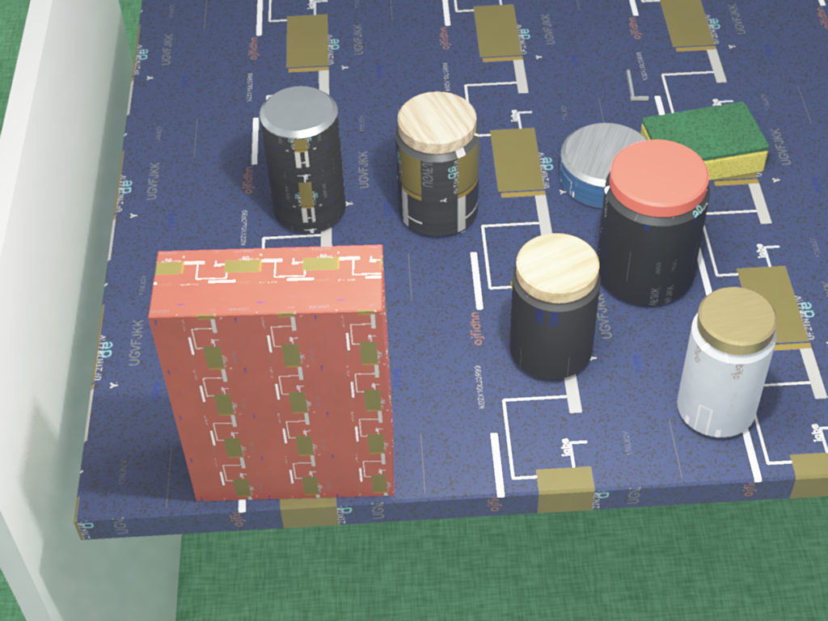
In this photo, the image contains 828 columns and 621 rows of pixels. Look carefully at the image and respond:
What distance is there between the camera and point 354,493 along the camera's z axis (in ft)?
3.385

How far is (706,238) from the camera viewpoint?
3.953 feet

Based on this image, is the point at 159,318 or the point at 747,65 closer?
the point at 159,318

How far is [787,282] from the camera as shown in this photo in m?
1.168

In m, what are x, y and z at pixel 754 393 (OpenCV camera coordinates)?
(0.257, 0.063, 1.024)

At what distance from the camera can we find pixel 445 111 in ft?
3.779

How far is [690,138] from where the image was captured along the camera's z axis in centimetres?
124.4

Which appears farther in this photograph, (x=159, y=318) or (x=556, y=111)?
(x=556, y=111)

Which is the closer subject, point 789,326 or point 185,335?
point 185,335

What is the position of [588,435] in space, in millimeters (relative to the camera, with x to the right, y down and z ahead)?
(137, 98, 1068)

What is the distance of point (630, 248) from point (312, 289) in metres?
0.328

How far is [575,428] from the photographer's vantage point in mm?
1072

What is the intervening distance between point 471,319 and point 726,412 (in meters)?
0.234

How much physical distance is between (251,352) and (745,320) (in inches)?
14.18

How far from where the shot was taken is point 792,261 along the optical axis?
3.886 feet

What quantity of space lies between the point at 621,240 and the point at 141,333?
40.9cm

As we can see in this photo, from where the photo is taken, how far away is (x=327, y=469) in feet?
3.303
